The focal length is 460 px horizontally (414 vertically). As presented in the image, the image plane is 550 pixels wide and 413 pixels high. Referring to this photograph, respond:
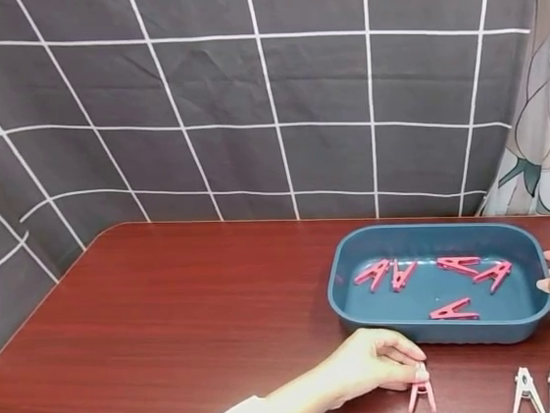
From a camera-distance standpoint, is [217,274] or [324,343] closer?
[324,343]

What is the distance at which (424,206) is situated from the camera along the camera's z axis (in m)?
0.66

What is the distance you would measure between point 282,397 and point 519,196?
455 millimetres

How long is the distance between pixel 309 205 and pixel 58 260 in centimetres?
37.6

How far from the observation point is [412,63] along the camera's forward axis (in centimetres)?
51.7

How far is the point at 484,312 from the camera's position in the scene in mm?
496

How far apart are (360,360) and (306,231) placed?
0.31 meters

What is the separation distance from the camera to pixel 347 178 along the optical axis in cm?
65.7

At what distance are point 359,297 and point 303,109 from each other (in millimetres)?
273

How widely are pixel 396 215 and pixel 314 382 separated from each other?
35.4cm

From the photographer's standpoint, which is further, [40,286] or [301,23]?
[40,286]

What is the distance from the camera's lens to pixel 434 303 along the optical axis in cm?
53.0

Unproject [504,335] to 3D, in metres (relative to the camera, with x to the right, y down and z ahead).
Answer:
(0.243, 0.154, 0.455)

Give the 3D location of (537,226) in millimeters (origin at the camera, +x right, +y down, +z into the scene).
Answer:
(375, 32, 606)

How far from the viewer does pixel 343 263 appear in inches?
23.82

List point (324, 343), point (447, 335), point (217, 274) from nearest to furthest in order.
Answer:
point (447, 335)
point (324, 343)
point (217, 274)

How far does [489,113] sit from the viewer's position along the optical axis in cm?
52.9

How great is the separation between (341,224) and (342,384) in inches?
13.41

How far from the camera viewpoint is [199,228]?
29.87 inches

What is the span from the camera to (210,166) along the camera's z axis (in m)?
0.69

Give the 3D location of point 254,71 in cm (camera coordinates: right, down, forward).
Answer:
(-2.4, -18.0, 57.1)

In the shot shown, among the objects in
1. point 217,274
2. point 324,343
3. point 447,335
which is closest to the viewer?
point 447,335
